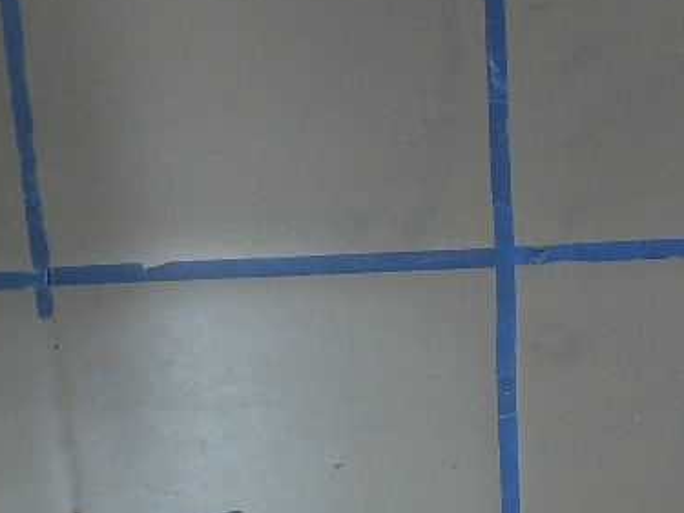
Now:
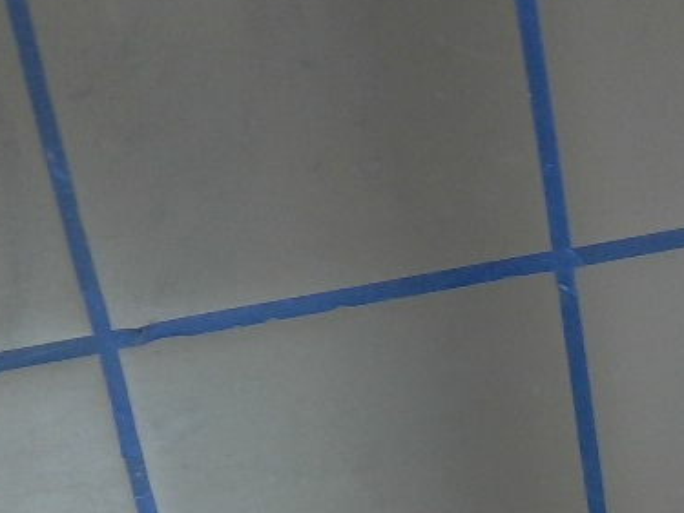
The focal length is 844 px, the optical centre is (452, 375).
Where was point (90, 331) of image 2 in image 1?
[492, 244]
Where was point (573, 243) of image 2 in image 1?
out of view
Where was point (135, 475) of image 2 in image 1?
[503, 394]
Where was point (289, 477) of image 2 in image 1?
[654, 417]
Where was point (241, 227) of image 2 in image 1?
[664, 160]
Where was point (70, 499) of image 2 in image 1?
[434, 408]
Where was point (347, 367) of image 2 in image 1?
out of view
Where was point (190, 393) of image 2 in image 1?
[576, 319]
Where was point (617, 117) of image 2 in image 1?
out of view
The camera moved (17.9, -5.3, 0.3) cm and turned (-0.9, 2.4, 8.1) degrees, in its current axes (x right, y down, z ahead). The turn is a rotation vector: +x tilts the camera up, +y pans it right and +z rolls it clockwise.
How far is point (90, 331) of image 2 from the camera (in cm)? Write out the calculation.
Match in image 1: (492, 244)
Lens distortion: small
With the camera's turn undone = (492, 244) rotated by (0.9, -2.4, -8.1) degrees = (437, 229)
Shift in x = 437 - 90 = 347 px
Pixels from centre = 437 - 452 = -15 px
Depth = (focal length * move right - pixels from centre * move ahead) / shift = (844 * 17.9 - (-15) * 0.3) / 347 = (15107.6 - (-4.5)) / 347 = 15112.1 / 347 = 43.6 cm
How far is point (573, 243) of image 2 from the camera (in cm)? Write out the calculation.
Match in image 1: out of view, so can't triangulate
Estimated depth: about 43.1 cm
